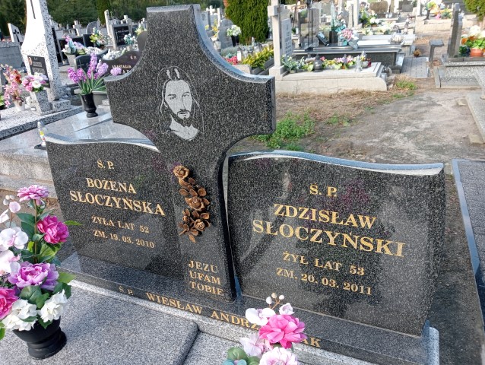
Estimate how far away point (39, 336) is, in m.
1.42
